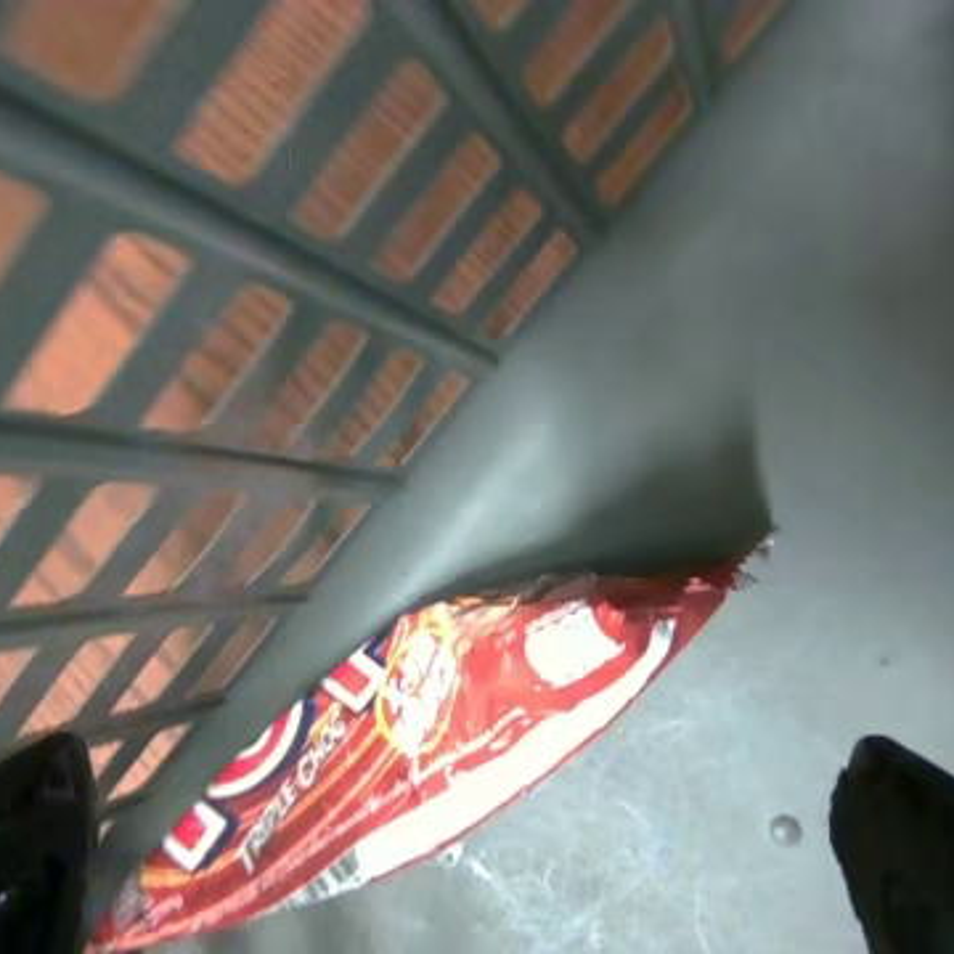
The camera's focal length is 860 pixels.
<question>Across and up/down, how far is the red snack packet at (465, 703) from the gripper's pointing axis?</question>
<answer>0.1 cm right, 5.4 cm down</answer>
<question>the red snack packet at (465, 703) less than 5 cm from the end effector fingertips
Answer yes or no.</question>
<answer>no</answer>
